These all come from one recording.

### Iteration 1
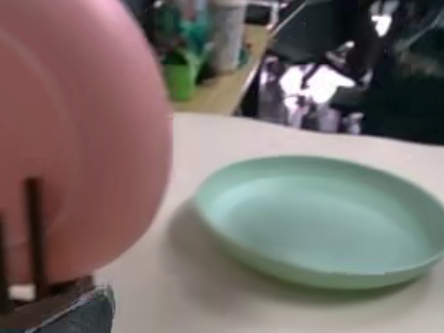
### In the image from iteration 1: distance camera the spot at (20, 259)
~34.0 centimeters

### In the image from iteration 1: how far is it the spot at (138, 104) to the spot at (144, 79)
~1.2 centimeters


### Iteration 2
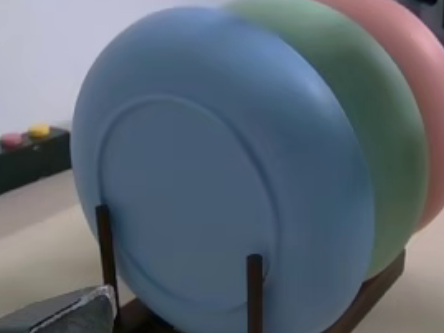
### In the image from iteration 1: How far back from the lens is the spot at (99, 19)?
~30.0 centimeters

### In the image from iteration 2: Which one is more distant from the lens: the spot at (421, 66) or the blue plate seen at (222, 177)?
The spot at (421, 66)

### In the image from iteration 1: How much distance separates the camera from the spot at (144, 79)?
~31.2 centimeters

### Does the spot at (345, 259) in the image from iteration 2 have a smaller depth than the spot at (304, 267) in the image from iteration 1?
Yep

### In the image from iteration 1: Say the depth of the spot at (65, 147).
~30.7 centimeters

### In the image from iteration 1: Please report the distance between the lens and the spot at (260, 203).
~52.1 centimeters

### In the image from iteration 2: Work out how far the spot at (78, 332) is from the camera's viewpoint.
~8.7 centimeters

